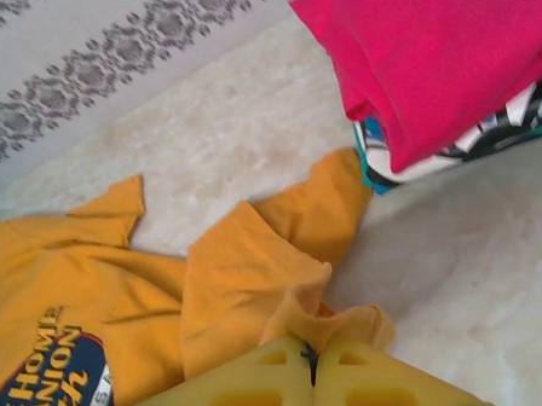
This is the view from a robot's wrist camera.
Find the distance between the point at [267, 284] and the camera. Give it in cm. No need to be exact. Leave out the unit.
34

Along the viewing direction, how far away is the point at [361, 220] in cm? No need to be exact. Leave out the unit.
38

Is the distance from the camera to the point at [226, 119] smaller than the distance from the camera to the point at [352, 394]? Return a boolean.
false

Check which of the point at [361, 18] and the point at [185, 99] is farther from the camera.
point at [185, 99]

How far does the point at [301, 253] lie from the point of view of this shot in cm? No need to be exact. Leave out the unit.
35

